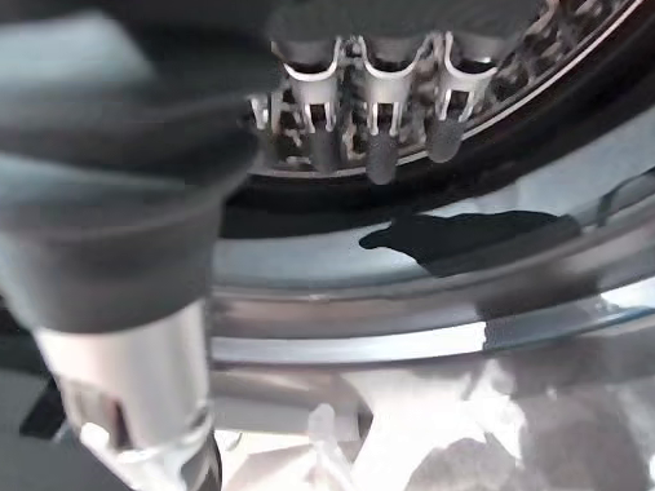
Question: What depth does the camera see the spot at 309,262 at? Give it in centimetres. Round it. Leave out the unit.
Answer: 23

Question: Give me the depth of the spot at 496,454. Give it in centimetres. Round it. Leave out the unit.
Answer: 42

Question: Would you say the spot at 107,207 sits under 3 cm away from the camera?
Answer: No.

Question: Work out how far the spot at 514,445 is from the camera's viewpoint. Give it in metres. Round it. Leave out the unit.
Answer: 0.41

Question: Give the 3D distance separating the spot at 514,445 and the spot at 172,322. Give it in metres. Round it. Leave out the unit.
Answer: 0.46

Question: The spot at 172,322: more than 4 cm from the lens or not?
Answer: Yes.

